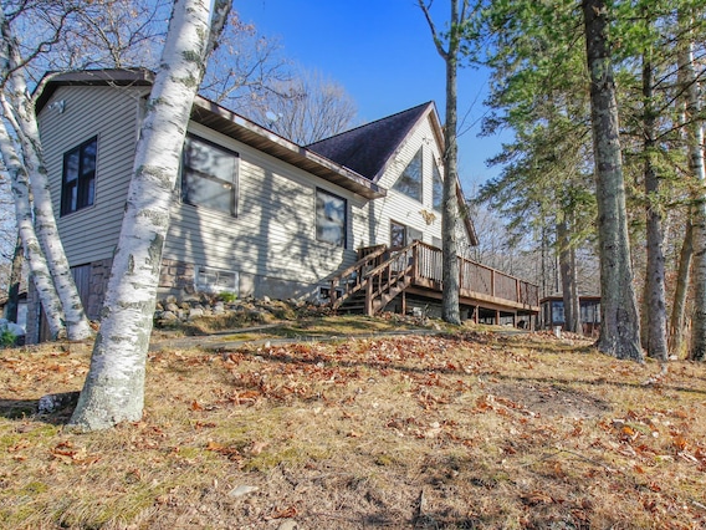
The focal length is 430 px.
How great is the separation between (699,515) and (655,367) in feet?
16.7

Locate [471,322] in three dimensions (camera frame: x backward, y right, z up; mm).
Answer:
(-12335, 3386, -1648)

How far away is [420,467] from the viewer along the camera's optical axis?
103 inches

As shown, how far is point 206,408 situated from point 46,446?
1087mm

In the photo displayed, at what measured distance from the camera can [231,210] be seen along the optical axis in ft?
32.5

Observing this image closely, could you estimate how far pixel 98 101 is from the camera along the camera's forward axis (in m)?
9.83

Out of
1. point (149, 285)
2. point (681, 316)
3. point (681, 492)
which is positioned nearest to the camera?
point (681, 492)

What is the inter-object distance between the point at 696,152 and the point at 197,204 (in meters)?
11.0

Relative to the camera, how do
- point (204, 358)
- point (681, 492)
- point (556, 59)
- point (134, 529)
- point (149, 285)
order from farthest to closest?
point (556, 59) → point (204, 358) → point (149, 285) → point (681, 492) → point (134, 529)

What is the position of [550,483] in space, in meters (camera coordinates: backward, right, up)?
(-2.47, 1.12, -1.24)

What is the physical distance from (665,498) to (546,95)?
895 cm

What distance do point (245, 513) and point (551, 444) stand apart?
2148mm

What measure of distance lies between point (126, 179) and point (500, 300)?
12013 mm

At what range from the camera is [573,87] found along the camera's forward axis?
9.00m

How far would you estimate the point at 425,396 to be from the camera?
4.09m

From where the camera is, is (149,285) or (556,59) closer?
(149,285)

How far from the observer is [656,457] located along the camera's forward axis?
9.92 feet

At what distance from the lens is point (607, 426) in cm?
366

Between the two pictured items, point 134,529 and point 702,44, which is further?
point 702,44

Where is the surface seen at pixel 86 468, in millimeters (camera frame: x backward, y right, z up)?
(-2489, -1532, -1167)

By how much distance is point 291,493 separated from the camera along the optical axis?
2.32 meters

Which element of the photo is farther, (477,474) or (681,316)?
(681,316)

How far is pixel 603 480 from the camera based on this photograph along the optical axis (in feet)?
8.19
